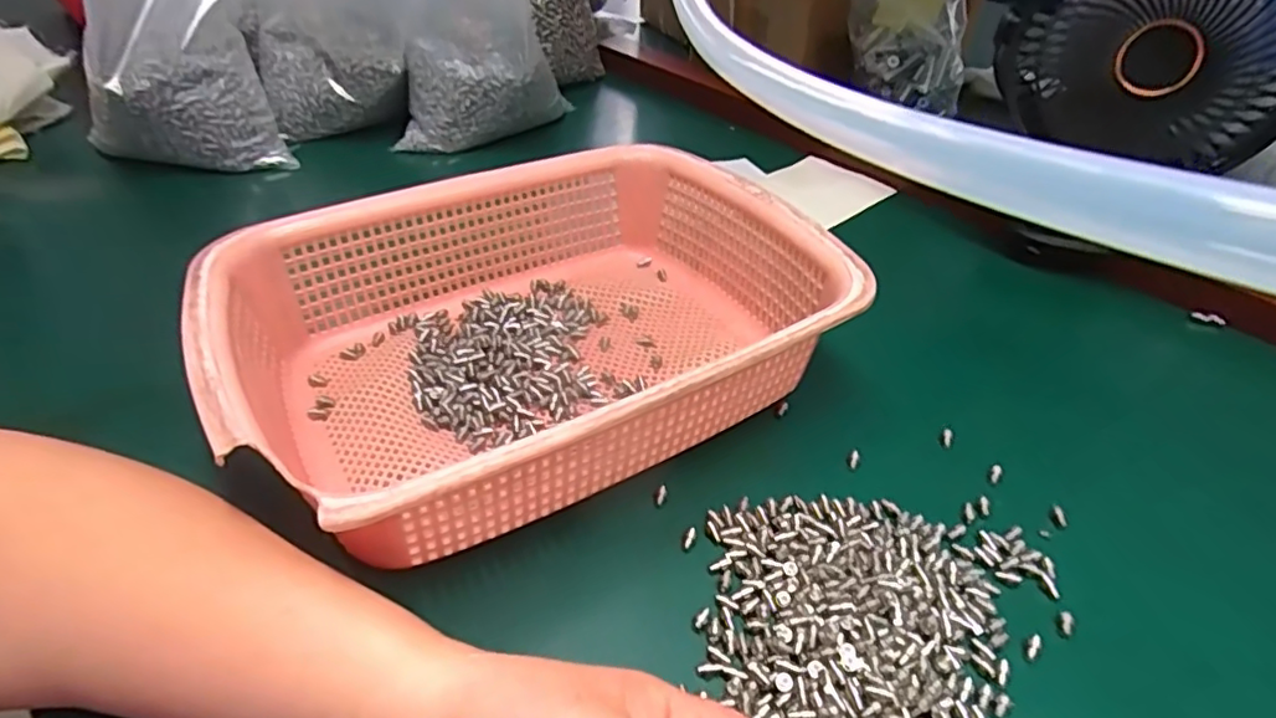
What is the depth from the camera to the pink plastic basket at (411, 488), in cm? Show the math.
Edges: (202, 435), (871, 267)
Physical size across the line of sight ≈ 35.7 cm
Size in pixels = sqrt((871 - 202)^2 + (435 - 267)^2) = 690 px
Focal length ≈ 690 px
Distance = focal length * physical size / size in pixels = 690 * 35.7 / 690 = 35.7 cm
